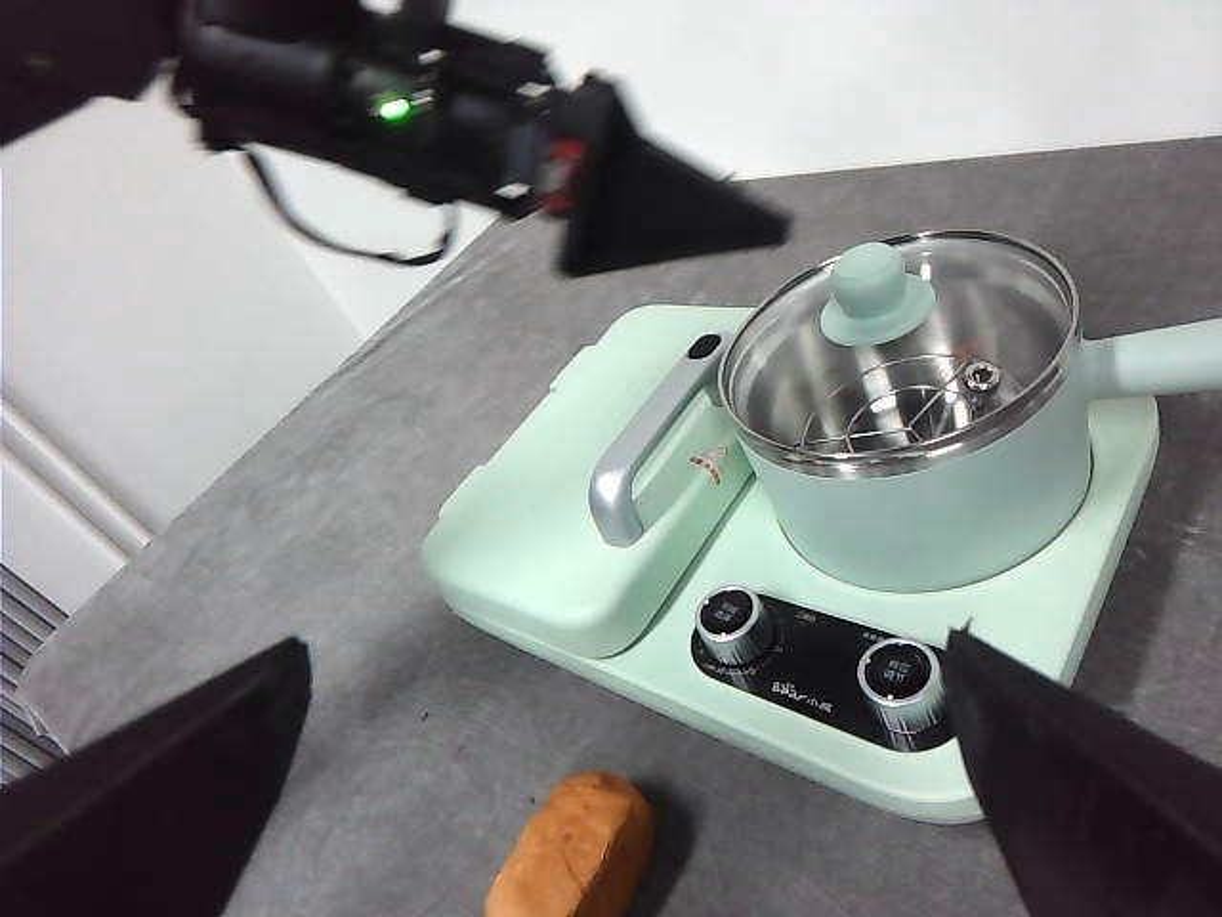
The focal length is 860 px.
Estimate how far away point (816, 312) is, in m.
0.416
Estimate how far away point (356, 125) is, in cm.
31.2
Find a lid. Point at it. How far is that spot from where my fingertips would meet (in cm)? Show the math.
Where the fingertips would meet: at (633, 662), depth ≈ 12.3 cm
Lid: at (919, 344), depth ≈ 38.0 cm
Ahead = object depth − fingertip depth = 38.0 − 12.3 = 25.7 cm
Right of the fingertips ≈ 12.8 cm
Down from the fingertips ≈ -7.9 cm
Total distance = √(ahead² + right² + down²) = √(25.7² + 12.8² + (-7.9)²) = 29.8 cm
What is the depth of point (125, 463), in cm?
143.3
